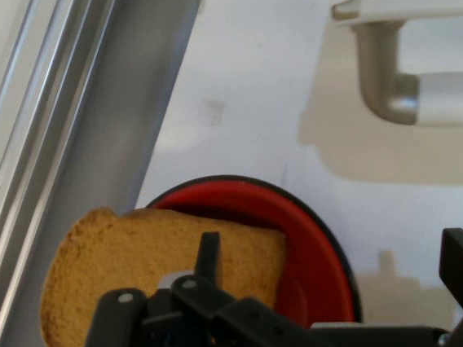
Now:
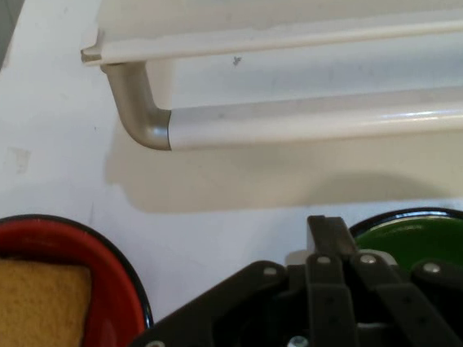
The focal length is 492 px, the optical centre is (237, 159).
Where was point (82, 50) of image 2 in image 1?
[335, 6]
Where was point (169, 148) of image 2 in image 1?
[414, 122]
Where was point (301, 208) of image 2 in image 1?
out of view
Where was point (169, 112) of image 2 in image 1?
[417, 80]
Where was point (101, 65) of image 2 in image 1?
[353, 25]
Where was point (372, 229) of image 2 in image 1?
out of view
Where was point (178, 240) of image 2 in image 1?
[378, 214]
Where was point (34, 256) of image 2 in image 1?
[232, 215]
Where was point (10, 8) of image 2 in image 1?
out of view
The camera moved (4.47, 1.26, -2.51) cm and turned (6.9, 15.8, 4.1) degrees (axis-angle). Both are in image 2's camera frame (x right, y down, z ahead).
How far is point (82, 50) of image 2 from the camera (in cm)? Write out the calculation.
In image 1: (335, 6)
Lens distortion: small
Without the rotation = (335, 6) rotated by (-6.9, -15.8, -4.1) degrees = (188, 69)
Shift in x = 188 - 82 = 106 px
Pixels from centre = 188 - 237 = -49 px
Depth = (focal length · move right - pixels from centre · move ahead) / shift = (492 · 4.47 - (-49) · (-2.51)) / 106 = (2199.24 - 122.99) / 106 = 2076.25 / 106 = 19.6 cm
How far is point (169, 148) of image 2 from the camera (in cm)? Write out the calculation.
In image 1: (414, 122)
Lens distortion: small
Without the rotation = (414, 122) rotated by (-6.9, -15.8, -4.1) degrees = (270, 175)
Shift in x = 270 - 169 = 101 px
Pixels from centre = 270 - 237 = 33 px
Depth = (focal length · move right - pixels from centre · move ahead) / shift = (492 · 4.47 - 33 · (-2.51)) / 101 = (2199.24 - (-82.83)) / 101 = 2282.07 / 101 = 22.6 cm
